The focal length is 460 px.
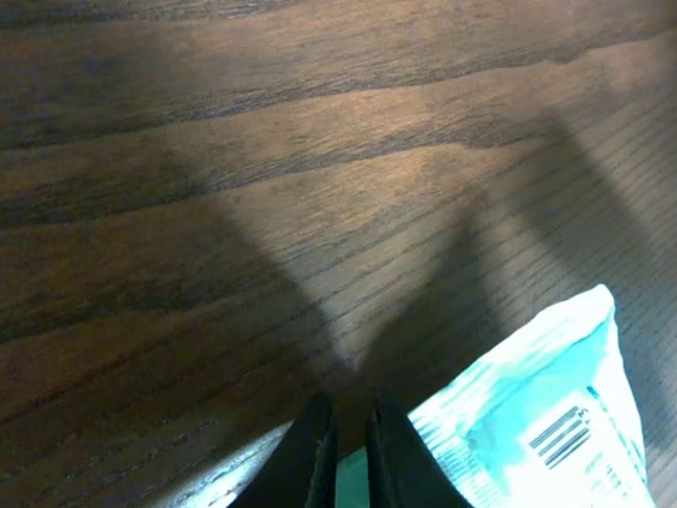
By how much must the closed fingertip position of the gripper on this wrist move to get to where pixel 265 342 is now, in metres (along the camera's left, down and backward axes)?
(0.016, -0.016, 0.000)

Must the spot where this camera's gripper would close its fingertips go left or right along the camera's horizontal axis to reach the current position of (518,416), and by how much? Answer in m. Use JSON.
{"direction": "right", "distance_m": 0.042}

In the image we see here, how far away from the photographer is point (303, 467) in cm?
6.5

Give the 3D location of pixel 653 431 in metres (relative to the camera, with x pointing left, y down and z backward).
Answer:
(-0.125, 0.070, -0.178)

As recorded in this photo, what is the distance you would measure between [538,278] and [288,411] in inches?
3.33

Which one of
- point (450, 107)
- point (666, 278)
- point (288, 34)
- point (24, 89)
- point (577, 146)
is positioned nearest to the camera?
point (24, 89)

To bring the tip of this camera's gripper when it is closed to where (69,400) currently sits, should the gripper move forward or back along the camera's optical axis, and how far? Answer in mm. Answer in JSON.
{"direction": "back", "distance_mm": 17}

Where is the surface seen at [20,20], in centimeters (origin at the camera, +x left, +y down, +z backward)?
(5.0, -3.7, -7.2)

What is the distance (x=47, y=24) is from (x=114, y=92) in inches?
0.53

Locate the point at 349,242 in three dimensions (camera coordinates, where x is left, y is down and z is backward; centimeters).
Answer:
(-0.2, -0.3, -10.4)

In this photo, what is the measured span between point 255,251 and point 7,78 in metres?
0.049

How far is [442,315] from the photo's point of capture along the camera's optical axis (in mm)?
119

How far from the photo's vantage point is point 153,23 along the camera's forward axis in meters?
0.081

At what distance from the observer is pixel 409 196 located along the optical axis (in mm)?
111

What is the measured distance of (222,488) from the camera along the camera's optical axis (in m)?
0.093

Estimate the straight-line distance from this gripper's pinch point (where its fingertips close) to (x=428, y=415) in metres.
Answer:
0.028

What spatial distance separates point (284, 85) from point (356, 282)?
1.78 inches

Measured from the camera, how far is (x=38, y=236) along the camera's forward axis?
0.246 ft

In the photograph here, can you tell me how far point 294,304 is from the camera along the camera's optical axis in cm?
9.8

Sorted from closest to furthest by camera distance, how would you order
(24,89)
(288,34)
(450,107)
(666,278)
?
(24,89), (288,34), (450,107), (666,278)

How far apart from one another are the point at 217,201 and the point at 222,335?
0.086ft

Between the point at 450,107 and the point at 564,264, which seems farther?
the point at 564,264

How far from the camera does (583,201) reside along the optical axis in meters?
0.145

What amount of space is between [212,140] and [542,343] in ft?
0.322

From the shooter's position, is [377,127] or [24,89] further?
[377,127]

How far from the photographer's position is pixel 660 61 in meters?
0.164

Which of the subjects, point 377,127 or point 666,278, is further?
point 666,278
